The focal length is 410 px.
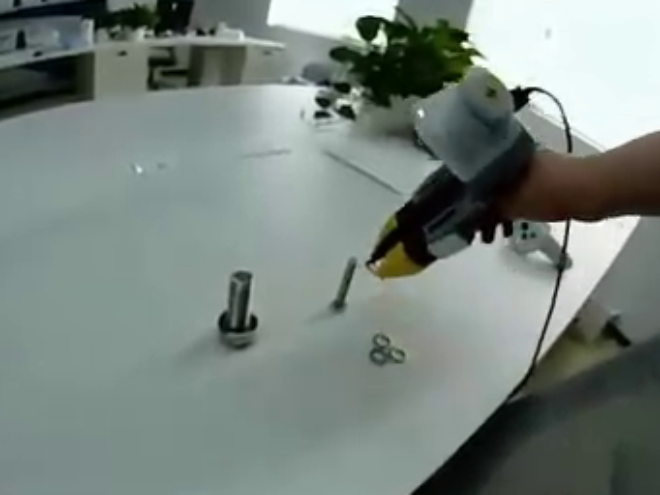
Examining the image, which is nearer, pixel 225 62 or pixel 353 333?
pixel 353 333

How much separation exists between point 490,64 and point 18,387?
3074mm

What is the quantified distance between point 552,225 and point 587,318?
5.340ft

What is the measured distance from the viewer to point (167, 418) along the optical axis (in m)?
0.27

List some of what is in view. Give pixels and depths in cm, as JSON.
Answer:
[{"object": "white table", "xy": [72, 254], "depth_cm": 39.9}, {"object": "steel threaded stud", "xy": [239, 308], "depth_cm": 32.5}, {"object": "thin bolt", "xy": [345, 283], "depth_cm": 39.9}]

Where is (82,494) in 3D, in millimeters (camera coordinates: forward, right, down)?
(196, -164, 155)

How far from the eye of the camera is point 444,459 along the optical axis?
290mm

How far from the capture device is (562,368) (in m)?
1.69

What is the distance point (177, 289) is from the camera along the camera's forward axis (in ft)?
1.27

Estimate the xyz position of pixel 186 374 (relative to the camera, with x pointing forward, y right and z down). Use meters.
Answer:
(0.304, -0.116, 0.100)

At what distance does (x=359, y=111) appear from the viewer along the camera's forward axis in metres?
1.00

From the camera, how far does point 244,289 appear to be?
318 mm

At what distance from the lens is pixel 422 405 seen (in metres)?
0.33

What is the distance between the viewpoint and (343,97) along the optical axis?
3.250ft

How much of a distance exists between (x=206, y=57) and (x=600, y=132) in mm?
3310

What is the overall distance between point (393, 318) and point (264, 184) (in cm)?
31.9

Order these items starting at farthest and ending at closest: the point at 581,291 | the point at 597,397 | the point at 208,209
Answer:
1. the point at 581,291
2. the point at 208,209
3. the point at 597,397

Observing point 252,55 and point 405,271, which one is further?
point 252,55
